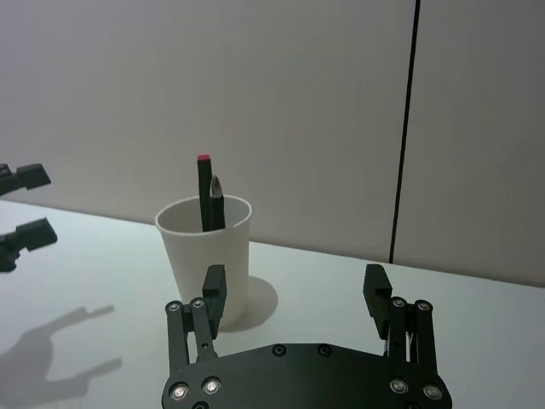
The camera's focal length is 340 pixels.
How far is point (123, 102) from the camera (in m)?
0.48
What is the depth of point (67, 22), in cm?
46.3
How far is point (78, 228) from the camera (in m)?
0.55
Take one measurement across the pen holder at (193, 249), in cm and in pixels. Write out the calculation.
Real size: about 7.2 cm
Edge pixels: (168, 258), (247, 262)
Size in pixels = sqrt((247 - 168)^2 + (262 - 258)^2) = 79 px
